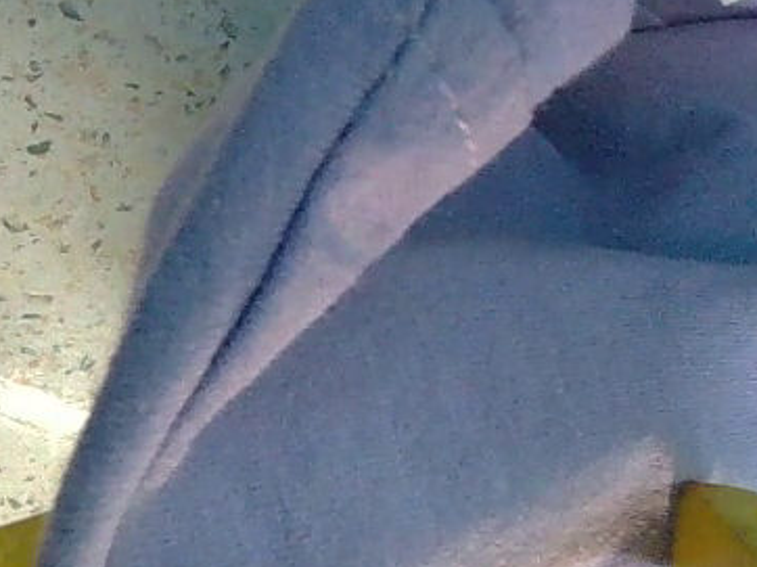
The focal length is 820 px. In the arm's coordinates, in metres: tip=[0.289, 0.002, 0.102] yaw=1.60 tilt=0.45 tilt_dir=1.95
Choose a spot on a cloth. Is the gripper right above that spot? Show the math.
Cloth: at (718, 281)
Going straight down, the gripper lands at: (439, 526)
Gap right in the image ≈ 0.051 m
Gap up in the image ≈ 0.017 m
Image right, in the arm's axes = (cos(yaw), sin(yaw)) = (cos(1.60), sin(1.60)) = (-0.029, 1.000)
Image up, in the arm's axes = (-sin(yaw), cos(yaw)) = (-1.000, -0.029)
Move = gap right × image right + gap up × image up = 0.051 × (-0.029, 1.000) + 0.017 × (-1.000, -0.029) = (-0.018, 0.051) m
Goal = tip + move = (0.289, 0.002) + (-0.018, 0.051) = (0.271, 0.053) m
Distance to move = √((-0.018)² + 0.051²) = 0.054 m
Lined up (within 0.02 m)? 0.054 ≥ 0.02, so no
